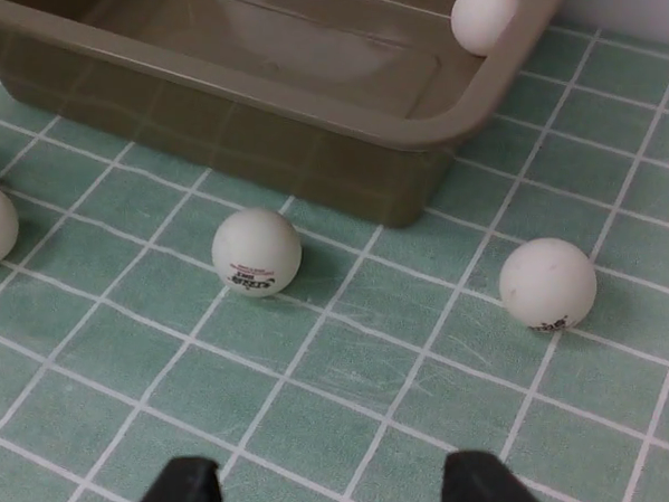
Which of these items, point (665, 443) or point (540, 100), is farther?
point (540, 100)

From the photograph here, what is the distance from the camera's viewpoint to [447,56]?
57.8cm

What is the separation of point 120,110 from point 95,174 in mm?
42

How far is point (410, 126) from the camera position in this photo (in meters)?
0.406

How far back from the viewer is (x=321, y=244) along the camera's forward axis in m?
0.488

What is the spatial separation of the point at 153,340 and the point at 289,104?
0.406 feet

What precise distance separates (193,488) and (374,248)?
1.260 feet

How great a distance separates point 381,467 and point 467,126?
140mm

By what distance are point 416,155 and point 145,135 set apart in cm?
16.2

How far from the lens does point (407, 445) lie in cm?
41.2

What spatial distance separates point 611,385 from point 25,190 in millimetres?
305

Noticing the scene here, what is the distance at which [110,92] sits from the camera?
1.612 ft

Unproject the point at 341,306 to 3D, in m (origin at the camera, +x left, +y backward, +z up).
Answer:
(-0.003, -0.462, -0.026)

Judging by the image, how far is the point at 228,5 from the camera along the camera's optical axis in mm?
622

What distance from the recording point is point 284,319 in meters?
0.458

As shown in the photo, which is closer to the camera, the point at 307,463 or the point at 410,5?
the point at 307,463

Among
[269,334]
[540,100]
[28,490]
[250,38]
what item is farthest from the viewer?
[250,38]

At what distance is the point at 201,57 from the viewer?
0.586 meters

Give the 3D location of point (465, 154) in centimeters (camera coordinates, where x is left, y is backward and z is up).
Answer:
(-6.7, -52.6, 5.0)

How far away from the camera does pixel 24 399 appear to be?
0.434 m

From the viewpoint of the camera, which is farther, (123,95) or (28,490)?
(123,95)

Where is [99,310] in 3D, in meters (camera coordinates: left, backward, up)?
(0.109, -0.466, -0.027)

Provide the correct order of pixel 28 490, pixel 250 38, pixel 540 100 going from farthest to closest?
pixel 250 38, pixel 540 100, pixel 28 490
